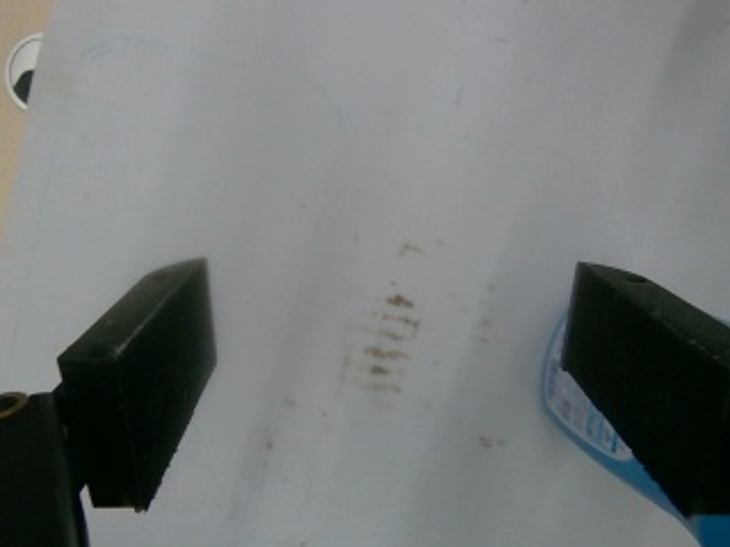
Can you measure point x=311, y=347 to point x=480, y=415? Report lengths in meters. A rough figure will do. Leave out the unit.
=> 0.11
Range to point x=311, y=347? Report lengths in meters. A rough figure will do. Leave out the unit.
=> 0.31
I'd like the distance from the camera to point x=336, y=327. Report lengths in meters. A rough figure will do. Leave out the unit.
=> 0.31
